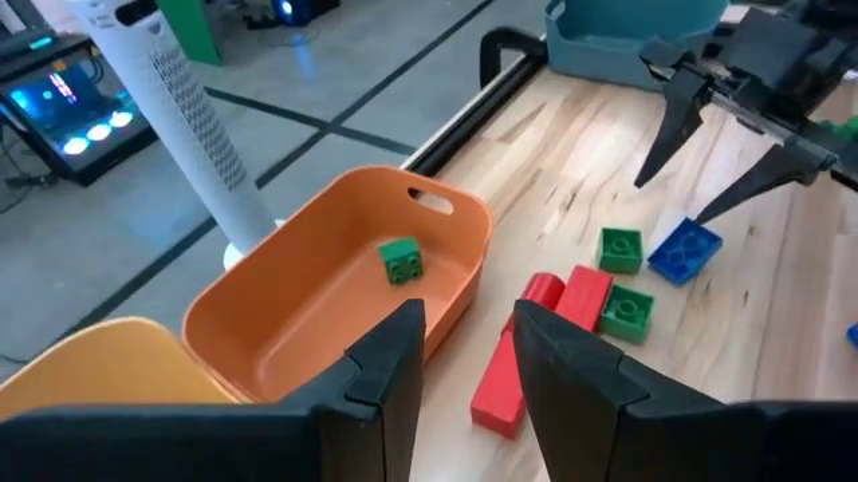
> how far ahead of the gripper tips is the orange bin at pixel [275, 320] along its axis
Use cm.
21.1cm
> Tell me if the orange bin at pixel [275, 320] is further right than the fingers.
no
> In this camera frame, is the orange bin at pixel [275, 320] above or below where the gripper is pointing, i.e. should it move up or down?
down
> Work out how far left or right the blue block at pixel [677, 260] is from the claw. Use cm.
18.9cm to the right
